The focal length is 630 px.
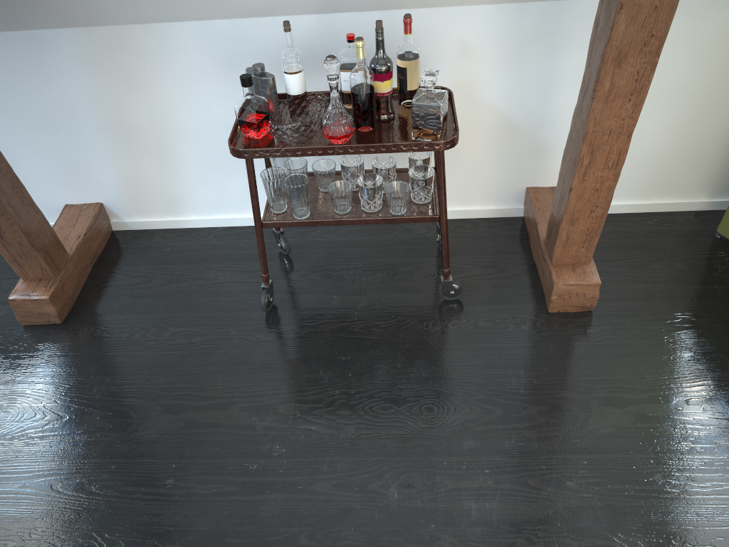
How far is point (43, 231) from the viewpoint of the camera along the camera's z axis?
245 cm

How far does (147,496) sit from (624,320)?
177 centimetres

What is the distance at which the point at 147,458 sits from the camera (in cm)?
206

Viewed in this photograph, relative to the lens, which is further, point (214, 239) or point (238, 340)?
point (214, 239)

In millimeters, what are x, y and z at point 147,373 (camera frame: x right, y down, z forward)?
(-802, 369, 2328)

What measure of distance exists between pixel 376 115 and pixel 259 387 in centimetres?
104

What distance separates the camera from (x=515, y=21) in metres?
2.30

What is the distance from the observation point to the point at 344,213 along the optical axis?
7.55 ft

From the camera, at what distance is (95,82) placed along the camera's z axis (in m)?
2.51

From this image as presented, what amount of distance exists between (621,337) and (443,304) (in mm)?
666

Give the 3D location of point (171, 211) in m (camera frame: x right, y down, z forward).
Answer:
(-0.89, -0.29, 2.93)

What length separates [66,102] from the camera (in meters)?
2.57

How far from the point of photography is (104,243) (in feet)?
9.53

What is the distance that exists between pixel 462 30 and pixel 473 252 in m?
0.90

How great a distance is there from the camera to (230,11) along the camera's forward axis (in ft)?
7.45

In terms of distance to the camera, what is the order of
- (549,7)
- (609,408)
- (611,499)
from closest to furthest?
(611,499) → (609,408) → (549,7)

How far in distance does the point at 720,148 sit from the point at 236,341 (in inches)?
83.7

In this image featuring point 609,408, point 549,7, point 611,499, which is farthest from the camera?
point 549,7

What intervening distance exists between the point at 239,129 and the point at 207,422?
1.01 metres

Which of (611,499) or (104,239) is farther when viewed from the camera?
(104,239)

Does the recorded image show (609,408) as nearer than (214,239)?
Yes

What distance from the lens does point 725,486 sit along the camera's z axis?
1859 mm

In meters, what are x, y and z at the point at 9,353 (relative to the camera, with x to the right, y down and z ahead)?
(-1.38, 0.31, 2.45)
